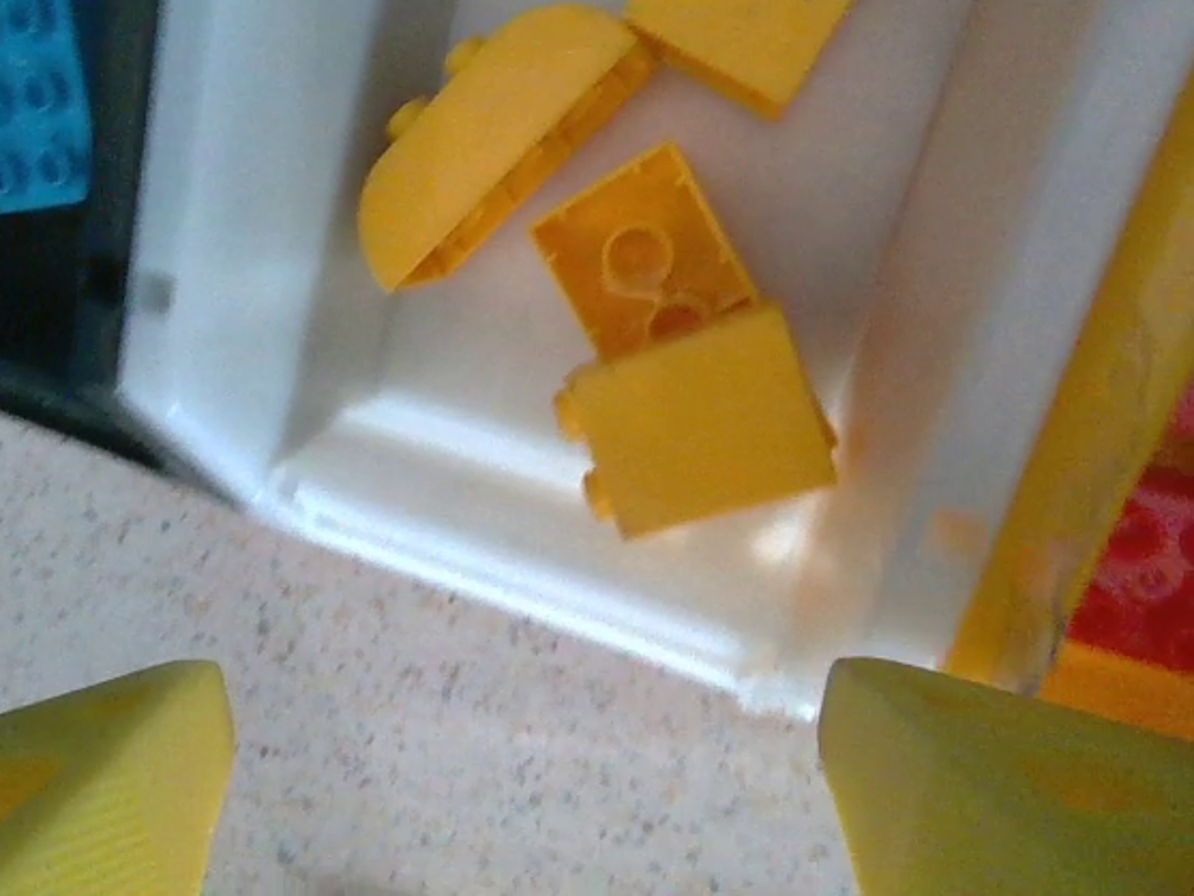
The side of the image the white bin @ 929,208 must move toward to reach the yellow brick @ 639,254 is the left.
The way the yellow brick @ 639,254 must go, vertically in the frame, to land at the yellow lego @ 534,86 is up.
Horizontal move in the image needed to bring the white bin @ 929,208 to the yellow lego @ 534,86: left.
